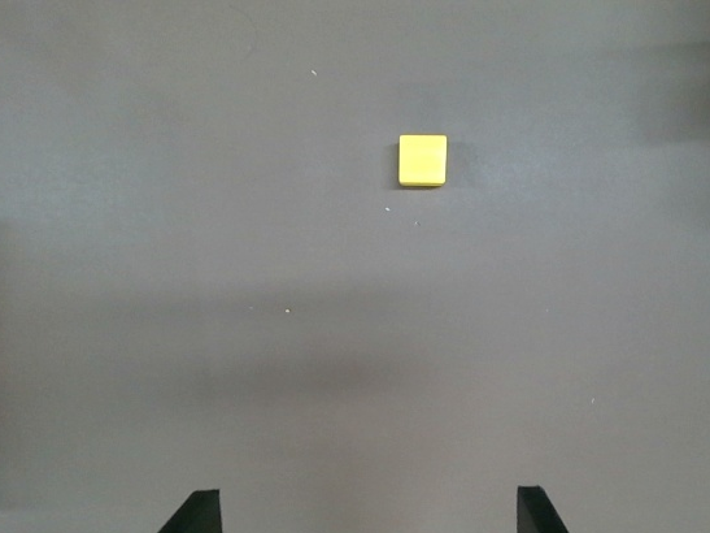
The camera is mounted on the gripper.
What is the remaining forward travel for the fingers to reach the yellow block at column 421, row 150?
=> about 38.8 centimeters
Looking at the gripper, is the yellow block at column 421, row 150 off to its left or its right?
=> right
